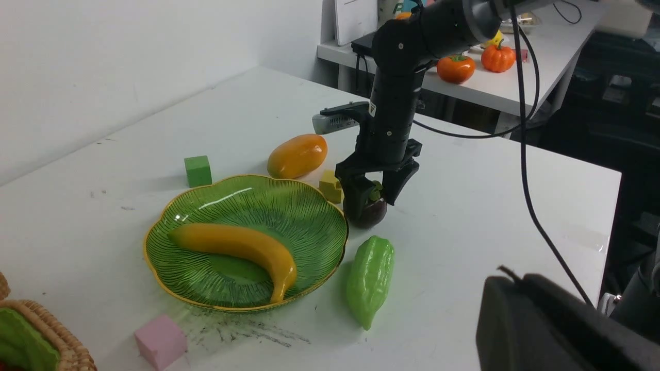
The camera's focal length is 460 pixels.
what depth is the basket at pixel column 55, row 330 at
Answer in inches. Roughly 13.7 inches.
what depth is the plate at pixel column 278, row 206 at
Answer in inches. Roughly 24.0 inches.
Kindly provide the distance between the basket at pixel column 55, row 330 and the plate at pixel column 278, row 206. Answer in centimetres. Roughly 30.6 centimetres.
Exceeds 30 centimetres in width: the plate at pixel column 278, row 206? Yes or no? No.
